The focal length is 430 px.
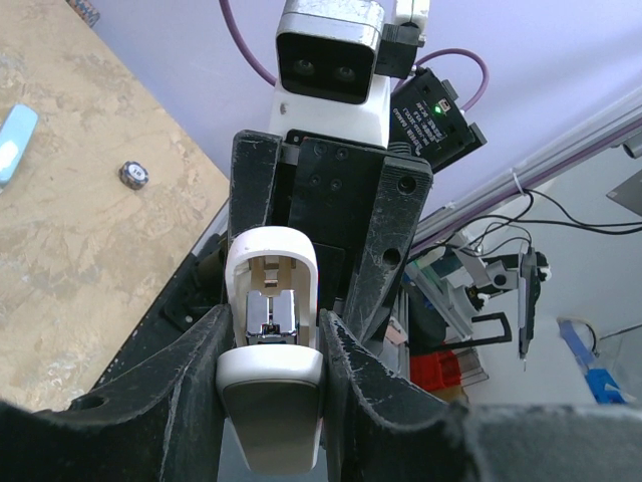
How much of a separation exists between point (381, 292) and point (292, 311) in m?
0.072

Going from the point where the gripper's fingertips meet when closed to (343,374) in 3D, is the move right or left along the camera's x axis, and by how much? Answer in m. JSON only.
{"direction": "right", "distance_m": 0.020}

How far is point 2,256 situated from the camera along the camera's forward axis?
1.362ft

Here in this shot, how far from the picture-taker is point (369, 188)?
0.203 m

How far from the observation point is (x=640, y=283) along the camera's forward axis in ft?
8.554

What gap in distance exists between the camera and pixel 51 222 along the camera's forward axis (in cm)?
47.9

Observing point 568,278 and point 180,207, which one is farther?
point 568,278

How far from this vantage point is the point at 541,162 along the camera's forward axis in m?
0.748

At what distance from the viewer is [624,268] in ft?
8.383

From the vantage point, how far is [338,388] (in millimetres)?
81

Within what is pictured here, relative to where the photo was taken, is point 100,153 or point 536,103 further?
point 536,103

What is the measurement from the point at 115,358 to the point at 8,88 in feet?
1.208

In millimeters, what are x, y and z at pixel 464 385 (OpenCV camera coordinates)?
(977, 981, 2970)

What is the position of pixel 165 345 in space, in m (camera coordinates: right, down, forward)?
(-0.192, 0.129, 0.518)

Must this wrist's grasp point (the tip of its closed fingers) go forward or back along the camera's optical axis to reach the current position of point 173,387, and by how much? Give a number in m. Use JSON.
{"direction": "back", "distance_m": 0.069}

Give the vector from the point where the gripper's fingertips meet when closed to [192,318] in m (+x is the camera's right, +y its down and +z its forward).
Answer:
(-0.154, 0.077, 0.411)

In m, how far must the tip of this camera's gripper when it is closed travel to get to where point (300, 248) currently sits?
0.029

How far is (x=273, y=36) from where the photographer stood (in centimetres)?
72.3

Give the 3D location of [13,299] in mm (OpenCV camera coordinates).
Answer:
(-303, 58, 405)

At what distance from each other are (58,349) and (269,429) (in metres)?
0.386

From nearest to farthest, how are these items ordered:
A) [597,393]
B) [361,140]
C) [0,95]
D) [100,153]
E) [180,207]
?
[361,140] < [0,95] < [100,153] < [180,207] < [597,393]

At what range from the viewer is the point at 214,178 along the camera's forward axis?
795 millimetres

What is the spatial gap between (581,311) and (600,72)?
249.0cm

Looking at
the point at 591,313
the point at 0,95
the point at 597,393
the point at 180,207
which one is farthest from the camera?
the point at 591,313

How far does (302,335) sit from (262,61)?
2.317 feet

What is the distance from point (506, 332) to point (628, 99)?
4.719 ft

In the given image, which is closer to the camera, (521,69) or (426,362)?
(521,69)
